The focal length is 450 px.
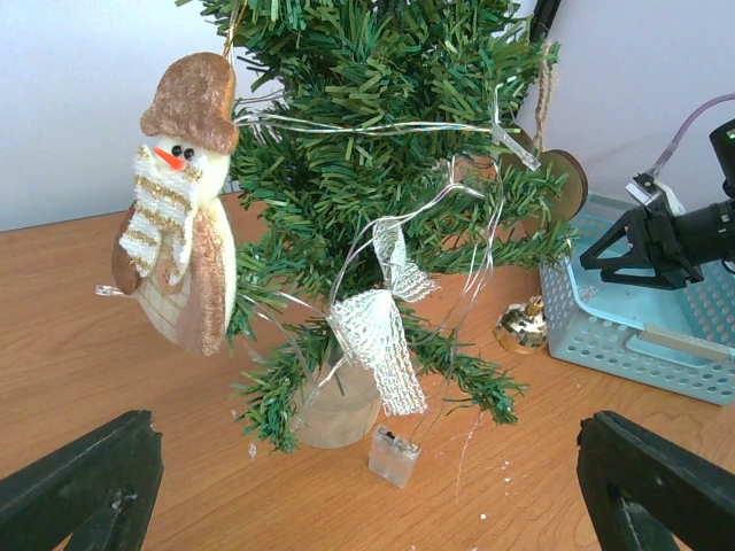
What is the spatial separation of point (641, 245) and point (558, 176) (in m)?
0.28

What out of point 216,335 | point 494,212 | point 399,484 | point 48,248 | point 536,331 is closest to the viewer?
point 216,335

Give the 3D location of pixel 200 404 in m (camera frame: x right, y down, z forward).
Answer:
(-0.139, 0.109, 0.381)

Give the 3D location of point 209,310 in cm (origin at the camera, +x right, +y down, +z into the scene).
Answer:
(-5.8, 1.3, 17.0)

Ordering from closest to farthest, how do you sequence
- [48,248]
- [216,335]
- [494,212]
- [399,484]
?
[216,335] < [494,212] < [399,484] < [48,248]

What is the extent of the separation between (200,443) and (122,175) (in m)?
0.39

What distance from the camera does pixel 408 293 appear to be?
0.845 feet

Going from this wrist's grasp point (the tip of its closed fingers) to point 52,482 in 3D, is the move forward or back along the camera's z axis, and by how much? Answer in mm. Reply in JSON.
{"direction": "back", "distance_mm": 30}

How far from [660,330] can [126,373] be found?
1.618 ft

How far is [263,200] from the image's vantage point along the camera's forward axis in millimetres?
218

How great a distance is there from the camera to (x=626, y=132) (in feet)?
2.52

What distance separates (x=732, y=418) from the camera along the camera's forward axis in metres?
0.47

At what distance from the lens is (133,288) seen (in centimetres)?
20.0

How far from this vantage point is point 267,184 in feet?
0.71

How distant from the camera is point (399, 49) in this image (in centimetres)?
19.3

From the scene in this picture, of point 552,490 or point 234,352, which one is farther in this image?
point 234,352

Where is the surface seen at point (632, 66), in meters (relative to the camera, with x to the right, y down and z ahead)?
(0.445, -0.350, 0.736)

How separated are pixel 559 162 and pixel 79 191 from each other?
0.56 metres

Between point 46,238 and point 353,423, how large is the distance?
418 millimetres

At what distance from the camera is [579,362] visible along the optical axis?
480 mm

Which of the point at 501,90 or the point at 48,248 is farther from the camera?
the point at 48,248

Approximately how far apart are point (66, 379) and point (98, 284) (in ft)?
0.40

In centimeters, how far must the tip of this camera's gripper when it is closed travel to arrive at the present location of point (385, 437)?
22.0

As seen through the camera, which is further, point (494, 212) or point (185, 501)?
point (185, 501)

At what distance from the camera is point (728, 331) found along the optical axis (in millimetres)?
505

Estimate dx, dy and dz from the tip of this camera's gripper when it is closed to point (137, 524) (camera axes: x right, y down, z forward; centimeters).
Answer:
(-4.5, 1.2, -1.0)

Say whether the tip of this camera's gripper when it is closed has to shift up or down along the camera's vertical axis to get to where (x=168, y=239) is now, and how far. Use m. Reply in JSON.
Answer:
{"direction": "up", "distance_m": 0.050}
